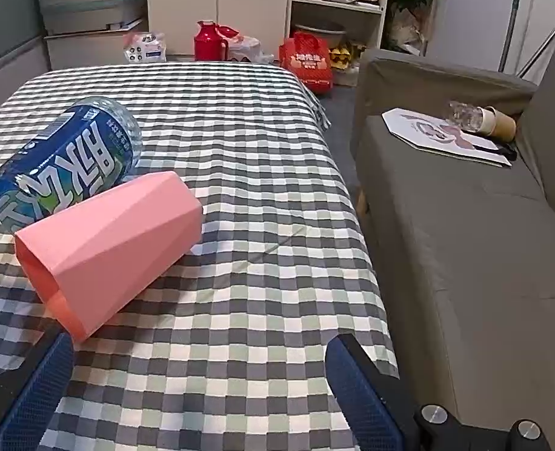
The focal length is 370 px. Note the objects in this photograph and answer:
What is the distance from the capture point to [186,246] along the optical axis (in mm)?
209

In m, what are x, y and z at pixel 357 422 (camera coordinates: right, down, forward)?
(0.023, 0.051, 0.088)

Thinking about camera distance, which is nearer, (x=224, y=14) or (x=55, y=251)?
(x=55, y=251)

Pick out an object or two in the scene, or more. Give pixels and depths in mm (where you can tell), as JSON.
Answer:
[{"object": "pink faceted cup", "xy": [111, 245], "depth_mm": 160}, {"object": "large blue-labelled water bottle", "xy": [65, 173]}, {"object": "grey sofa", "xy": [535, 251]}]

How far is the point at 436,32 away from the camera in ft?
5.625

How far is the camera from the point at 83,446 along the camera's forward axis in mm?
133

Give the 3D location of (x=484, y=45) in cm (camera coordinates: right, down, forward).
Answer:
(91.2, -73.9, 126.9)

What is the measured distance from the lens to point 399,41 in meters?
1.906

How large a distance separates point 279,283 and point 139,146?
14.7cm

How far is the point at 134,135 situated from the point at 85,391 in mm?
180

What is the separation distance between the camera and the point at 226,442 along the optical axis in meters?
0.150

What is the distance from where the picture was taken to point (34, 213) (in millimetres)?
179

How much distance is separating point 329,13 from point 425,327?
1.786 metres

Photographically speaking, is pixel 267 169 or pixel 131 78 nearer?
pixel 267 169

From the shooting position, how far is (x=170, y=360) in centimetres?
17.6

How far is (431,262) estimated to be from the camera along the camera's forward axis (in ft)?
1.860

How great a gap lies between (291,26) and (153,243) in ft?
6.127

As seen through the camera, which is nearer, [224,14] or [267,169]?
[267,169]
